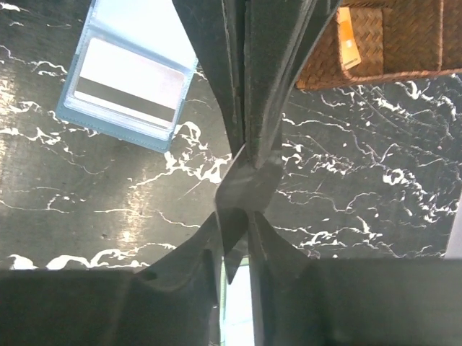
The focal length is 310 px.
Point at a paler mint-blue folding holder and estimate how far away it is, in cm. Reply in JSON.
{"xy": [133, 65], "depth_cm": 28.1}
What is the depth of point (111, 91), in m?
0.274
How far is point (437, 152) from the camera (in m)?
0.499
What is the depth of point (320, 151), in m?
0.398
